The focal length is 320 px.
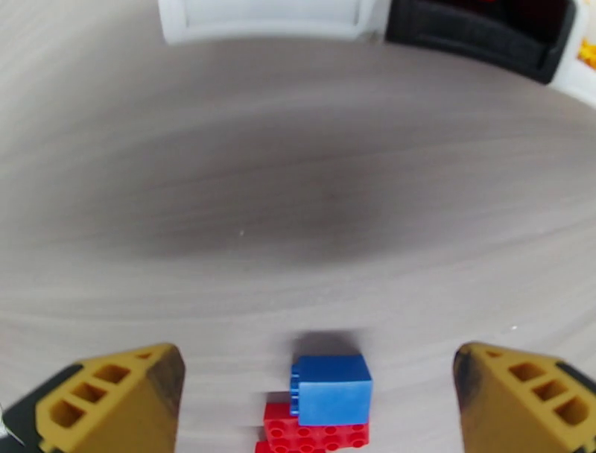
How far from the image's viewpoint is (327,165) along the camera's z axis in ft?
0.547

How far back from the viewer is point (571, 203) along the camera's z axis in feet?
0.562

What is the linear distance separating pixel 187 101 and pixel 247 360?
0.158 m

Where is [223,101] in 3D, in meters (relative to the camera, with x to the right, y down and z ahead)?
(-0.051, -0.066, 0.164)

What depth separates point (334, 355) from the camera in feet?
0.556

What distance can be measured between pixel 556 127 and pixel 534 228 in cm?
8.3

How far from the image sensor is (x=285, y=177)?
0.166 meters

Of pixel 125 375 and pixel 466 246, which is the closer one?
pixel 125 375

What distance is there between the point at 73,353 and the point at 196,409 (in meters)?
0.112

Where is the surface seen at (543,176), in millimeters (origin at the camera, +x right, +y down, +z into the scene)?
(163, -28, 170)

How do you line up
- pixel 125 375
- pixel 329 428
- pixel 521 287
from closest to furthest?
1. pixel 125 375
2. pixel 329 428
3. pixel 521 287

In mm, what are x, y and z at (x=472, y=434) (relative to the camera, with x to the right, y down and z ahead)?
(52, 70, 69)

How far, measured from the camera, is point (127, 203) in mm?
164

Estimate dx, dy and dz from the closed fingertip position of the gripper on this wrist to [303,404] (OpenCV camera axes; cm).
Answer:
(-0.7, 4.9, 4.8)

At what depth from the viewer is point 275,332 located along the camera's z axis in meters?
0.168

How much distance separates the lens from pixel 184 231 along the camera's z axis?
16.5cm

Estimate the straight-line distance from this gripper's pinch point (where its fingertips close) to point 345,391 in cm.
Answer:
6.5

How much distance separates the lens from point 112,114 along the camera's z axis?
0.532ft

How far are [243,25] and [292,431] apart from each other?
0.747 ft

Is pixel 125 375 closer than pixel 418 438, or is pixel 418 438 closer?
pixel 125 375

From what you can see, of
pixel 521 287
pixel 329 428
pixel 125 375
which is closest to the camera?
pixel 125 375

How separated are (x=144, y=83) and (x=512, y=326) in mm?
298

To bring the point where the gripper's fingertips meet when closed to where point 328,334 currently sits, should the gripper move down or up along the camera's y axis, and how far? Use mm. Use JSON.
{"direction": "down", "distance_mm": 19}

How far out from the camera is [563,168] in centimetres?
17.1

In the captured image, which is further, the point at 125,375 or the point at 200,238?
the point at 200,238

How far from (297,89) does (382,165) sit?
0.211 feet

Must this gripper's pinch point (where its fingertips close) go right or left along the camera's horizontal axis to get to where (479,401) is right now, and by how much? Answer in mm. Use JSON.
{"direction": "right", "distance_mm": 49}
